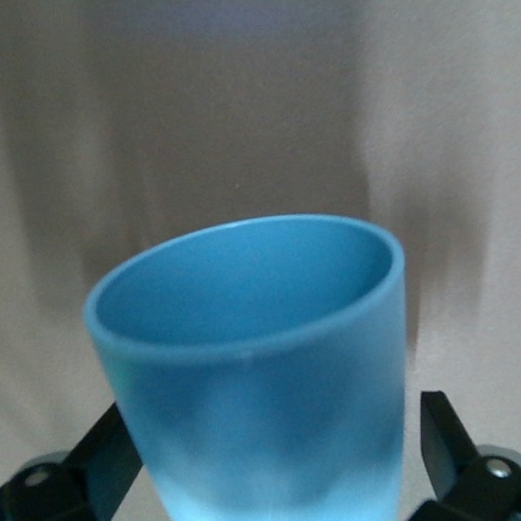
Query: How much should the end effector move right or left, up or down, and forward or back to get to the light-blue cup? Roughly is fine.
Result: left: 1 cm, then up: 4 cm, then back: 7 cm
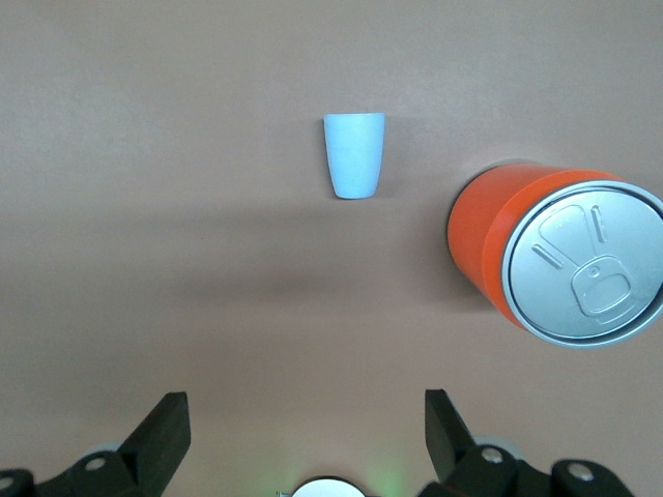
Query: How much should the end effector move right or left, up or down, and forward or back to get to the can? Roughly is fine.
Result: right: 22 cm, then up: 4 cm, then forward: 21 cm
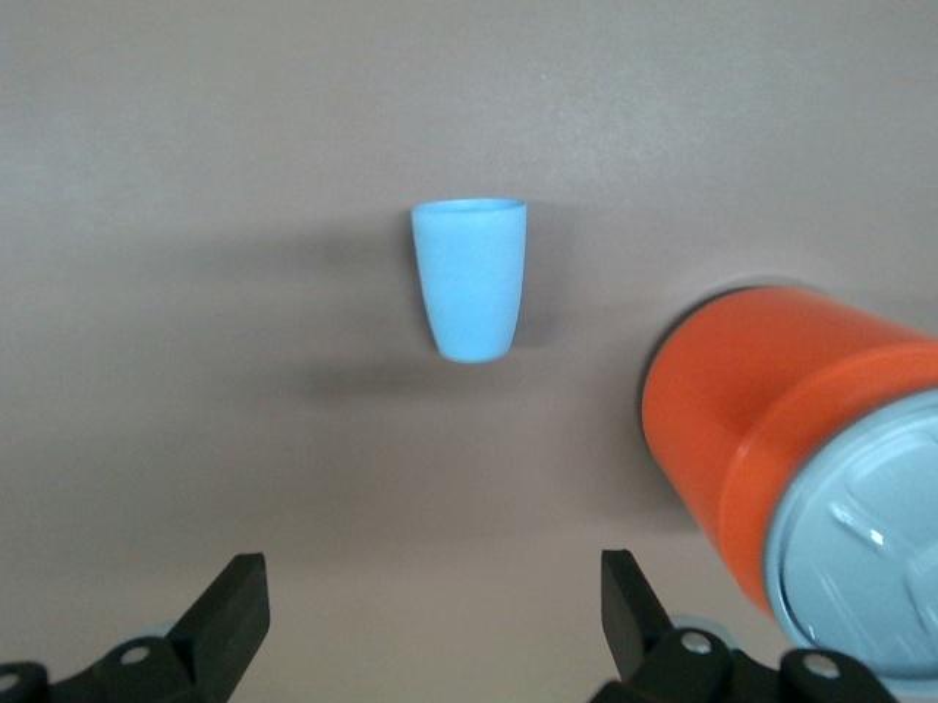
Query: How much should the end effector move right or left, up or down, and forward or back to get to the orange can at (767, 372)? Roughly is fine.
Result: right: 17 cm, then up: 3 cm, then forward: 15 cm
